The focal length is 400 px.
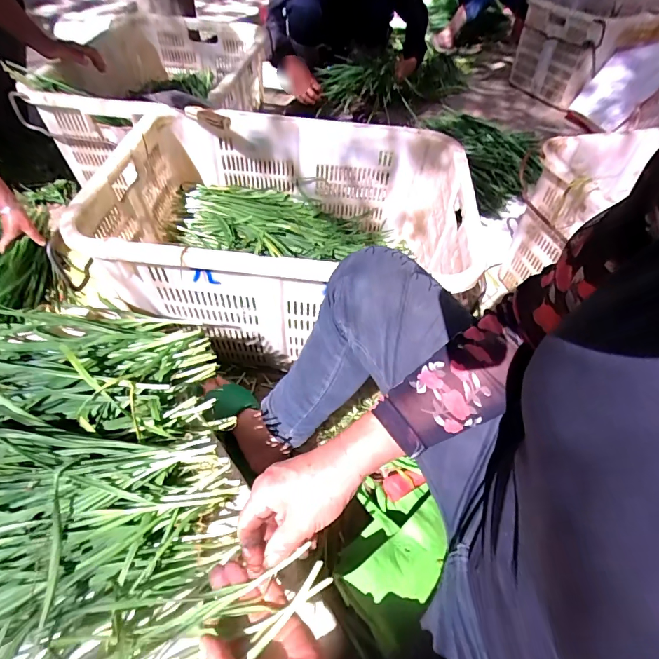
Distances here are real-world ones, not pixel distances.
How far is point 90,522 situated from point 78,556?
3.3 centimetres

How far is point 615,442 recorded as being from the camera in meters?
0.162

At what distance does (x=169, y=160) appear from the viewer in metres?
0.869

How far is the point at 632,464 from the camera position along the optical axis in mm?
154

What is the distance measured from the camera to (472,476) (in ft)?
1.345

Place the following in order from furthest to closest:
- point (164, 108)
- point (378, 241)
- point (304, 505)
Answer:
1. point (378, 241)
2. point (164, 108)
3. point (304, 505)

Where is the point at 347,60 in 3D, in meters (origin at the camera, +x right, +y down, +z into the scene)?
(0.060, -0.901, 1.352)

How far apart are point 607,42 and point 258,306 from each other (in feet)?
6.625

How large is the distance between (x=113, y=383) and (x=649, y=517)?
53.0 cm

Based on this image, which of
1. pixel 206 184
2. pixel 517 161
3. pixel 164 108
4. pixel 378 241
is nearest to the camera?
pixel 164 108

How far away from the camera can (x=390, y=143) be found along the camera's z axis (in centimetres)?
87.7

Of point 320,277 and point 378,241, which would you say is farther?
point 378,241

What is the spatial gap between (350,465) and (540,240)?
802 millimetres

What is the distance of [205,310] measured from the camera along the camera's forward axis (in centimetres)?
71.8

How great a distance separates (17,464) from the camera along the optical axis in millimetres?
464

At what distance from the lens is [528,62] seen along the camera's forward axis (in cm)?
202.4

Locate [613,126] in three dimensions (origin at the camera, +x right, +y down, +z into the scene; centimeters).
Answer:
(118.6, -84.9, 168.7)

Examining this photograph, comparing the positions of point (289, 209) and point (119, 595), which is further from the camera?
point (289, 209)

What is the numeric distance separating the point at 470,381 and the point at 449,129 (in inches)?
54.90

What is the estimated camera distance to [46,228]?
3.528 ft

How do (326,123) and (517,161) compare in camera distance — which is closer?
(326,123)

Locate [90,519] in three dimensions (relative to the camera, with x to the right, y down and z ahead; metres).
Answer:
(-0.257, 0.205, 0.434)
